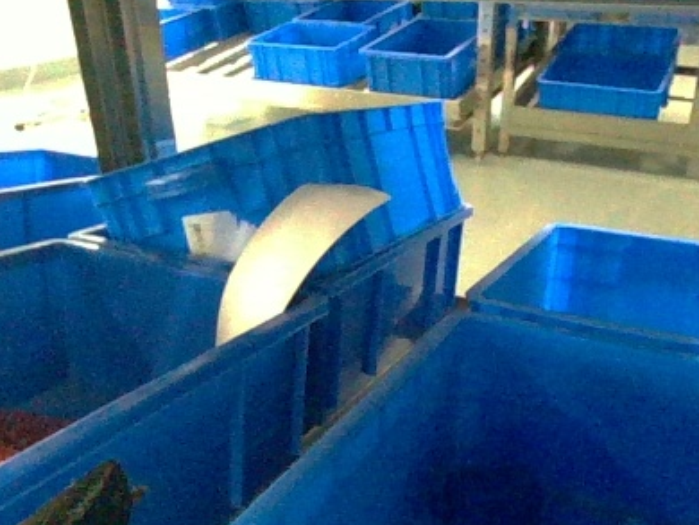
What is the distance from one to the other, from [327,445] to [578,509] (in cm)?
31.4

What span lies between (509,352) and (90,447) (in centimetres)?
36.4

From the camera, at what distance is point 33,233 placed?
107.1 centimetres

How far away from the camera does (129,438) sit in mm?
448

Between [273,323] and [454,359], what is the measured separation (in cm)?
15.8

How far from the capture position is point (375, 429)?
46.2 centimetres

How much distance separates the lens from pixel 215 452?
0.55 metres

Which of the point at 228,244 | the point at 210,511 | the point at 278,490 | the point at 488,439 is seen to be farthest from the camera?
the point at 228,244

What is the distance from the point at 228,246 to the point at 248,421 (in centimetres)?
24.4

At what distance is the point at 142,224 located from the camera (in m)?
0.83

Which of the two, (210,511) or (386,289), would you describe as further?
(386,289)

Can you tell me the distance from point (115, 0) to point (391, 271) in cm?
51.3

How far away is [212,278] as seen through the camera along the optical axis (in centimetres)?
72.6

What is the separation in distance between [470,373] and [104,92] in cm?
68.4

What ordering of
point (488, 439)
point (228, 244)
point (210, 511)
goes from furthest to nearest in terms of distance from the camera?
1. point (228, 244)
2. point (488, 439)
3. point (210, 511)

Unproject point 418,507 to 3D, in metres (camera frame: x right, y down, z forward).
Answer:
(0.058, 0.210, 0.595)

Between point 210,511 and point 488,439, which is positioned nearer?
point 210,511

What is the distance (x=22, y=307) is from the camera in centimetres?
75.9

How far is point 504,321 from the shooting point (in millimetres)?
632

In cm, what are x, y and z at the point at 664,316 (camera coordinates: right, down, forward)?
(43.2, 7.4, 96.9)

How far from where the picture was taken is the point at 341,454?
1.360 feet

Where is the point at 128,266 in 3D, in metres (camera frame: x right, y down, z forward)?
(-0.233, 0.005, 0.772)
